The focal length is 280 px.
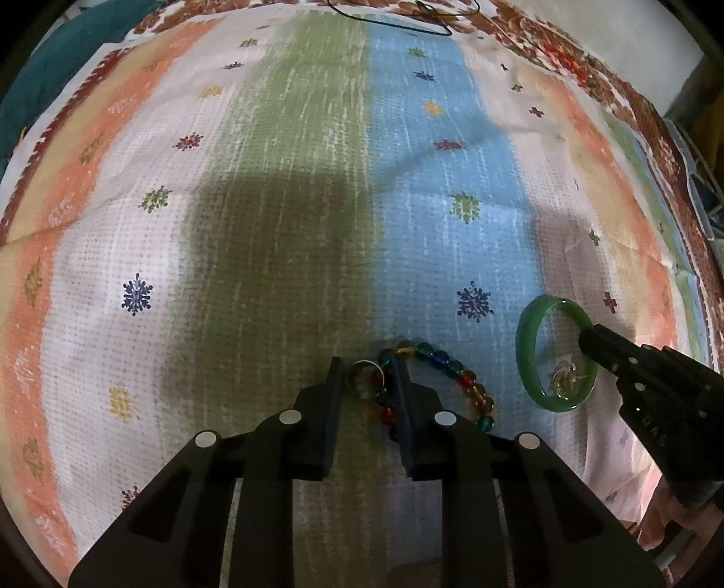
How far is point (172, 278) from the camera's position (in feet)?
0.380

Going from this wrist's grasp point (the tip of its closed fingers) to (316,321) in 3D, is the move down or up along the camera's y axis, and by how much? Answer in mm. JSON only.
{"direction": "up", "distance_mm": 24}

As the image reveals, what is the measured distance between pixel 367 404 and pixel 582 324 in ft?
0.503

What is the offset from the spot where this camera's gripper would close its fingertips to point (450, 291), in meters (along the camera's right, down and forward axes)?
(0.044, -0.038, 0.011)

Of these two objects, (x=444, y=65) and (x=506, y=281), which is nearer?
(x=506, y=281)

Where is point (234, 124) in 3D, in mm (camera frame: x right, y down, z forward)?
(-93, -122, 151)

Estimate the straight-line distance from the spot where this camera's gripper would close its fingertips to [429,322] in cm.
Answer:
3.9

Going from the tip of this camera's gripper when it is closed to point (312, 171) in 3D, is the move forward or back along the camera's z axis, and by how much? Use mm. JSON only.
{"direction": "forward", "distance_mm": 19}

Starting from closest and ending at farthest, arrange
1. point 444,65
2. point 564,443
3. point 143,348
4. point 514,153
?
point 143,348 < point 564,443 < point 514,153 < point 444,65

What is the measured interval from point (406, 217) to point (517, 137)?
0.156m

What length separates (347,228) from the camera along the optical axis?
0.142 metres

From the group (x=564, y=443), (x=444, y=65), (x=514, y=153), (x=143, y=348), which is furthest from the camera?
(x=444, y=65)

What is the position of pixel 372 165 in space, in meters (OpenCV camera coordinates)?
(0.003, -0.082, 0.157)

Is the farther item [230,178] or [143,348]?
[230,178]

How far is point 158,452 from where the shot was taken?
3.49 inches

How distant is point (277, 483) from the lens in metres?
0.049

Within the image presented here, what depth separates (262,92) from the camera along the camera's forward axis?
0.539 feet

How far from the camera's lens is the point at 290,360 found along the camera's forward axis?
11.8 cm

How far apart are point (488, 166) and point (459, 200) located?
0.161ft

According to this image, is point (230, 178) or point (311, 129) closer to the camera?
point (230, 178)

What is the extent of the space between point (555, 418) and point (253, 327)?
7.02 inches

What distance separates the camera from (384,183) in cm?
15.4

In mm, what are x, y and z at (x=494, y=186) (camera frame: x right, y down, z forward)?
(88, -78, 167)

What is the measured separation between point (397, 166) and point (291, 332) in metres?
0.118

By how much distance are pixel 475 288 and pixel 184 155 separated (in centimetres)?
20.2

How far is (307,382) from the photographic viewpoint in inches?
4.60

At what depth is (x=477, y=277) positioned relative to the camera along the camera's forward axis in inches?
5.79
